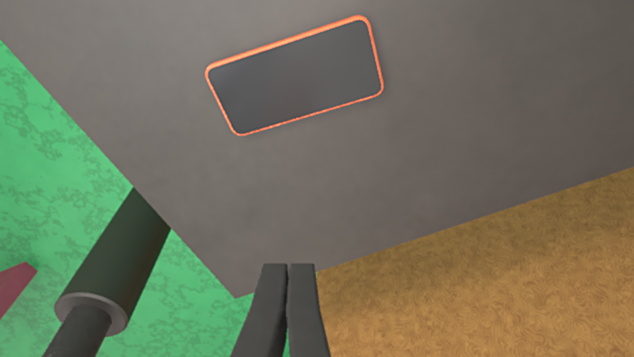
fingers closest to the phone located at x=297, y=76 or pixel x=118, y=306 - the phone located at x=297, y=76
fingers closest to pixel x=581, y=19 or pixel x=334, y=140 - pixel x=334, y=140
